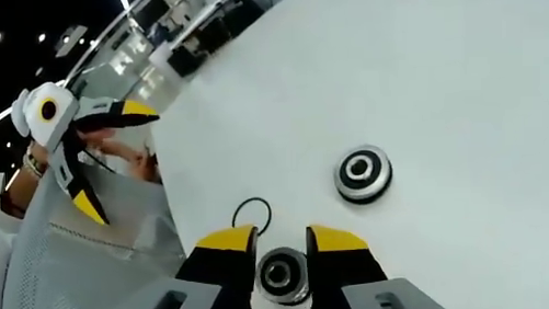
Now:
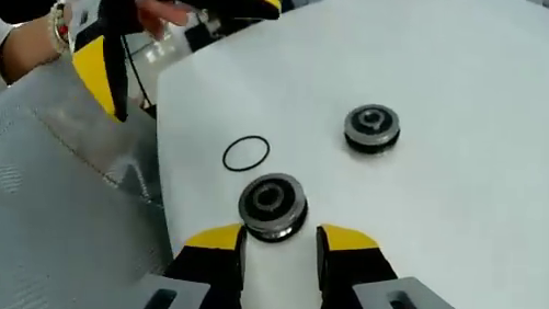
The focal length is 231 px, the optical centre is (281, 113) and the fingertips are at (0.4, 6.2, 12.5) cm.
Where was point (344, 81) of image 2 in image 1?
[325, 108]
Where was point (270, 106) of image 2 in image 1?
[260, 158]
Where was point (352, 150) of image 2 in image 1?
[349, 203]
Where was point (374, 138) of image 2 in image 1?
[367, 189]
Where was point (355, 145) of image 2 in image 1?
[351, 199]
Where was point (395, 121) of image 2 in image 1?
[383, 161]
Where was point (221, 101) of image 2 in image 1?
[216, 156]
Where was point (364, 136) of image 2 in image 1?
[357, 190]
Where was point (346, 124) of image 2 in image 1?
[337, 179]
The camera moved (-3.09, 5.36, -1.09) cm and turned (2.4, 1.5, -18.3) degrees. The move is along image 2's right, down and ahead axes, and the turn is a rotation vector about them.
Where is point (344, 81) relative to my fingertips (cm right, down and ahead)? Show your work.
Same point in image 1: (325, 108)
Lens distortion: small
With the camera's turn undone = (325, 108) rotated by (-2.4, -1.5, 18.3) degrees = (317, 131)
Shift in y = 131 − 81 = 50 px
Pixels from centre = 131 − 113 = 18 px
Depth = (focal length × move down − pixels from centre × move ahead) ÷ shift = (231 × 5.36 − 18 × (-1.09)) ÷ 50 = (1238.16 − (-19.62)) ÷ 50 = 1257.78 ÷ 50 = 25.2 cm
Right of the camera ≈ 7.1 cm
Down from the camera ≈ -3.6 cm
From the fingertips = (right, down, depth) − fingertips = (7.1, -3.6, 25.2) − (0.4, 6.2, 12.5) = (6.7, -9.8, 12.7) cm
Between the fingers? no
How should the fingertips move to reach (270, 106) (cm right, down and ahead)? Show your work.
Same point in image 1: (260, 158)
Lens distortion: small
With the camera's turn undone = (260, 158) rotated by (-2.4, -1.5, 18.3) degrees = (239, 158)
Shift in y = 158 − 106 = 52 px
Pixels from centre = 158 − 113 = 45 px
Depth = (focal length × move down − pixels from centre × move ahead) ÷ shift = (231 × 5.36 − 45 × (-1.09)) ÷ 52 = (1238.16 − (-49.05)) ÷ 52 = 1287.21 ÷ 52 = 24.8 cm
Right of the camera = (x − centre x) × depth ÷ focal length = (270 − 281) × 24.8 ÷ 231 = -1.2 cm
Down from the camera = (y − centre y) × depth ÷ focal length = (106 − 113) × 24.8 ÷ 231 = -0.8 cm
From the fingertips = (right, down, depth) − fingertips = (-1.2, -0.8, 24.8) − (0.4, 6.2, 12.5) = (-1.6, -7.0, 12.3) cm
Between the fingers? no
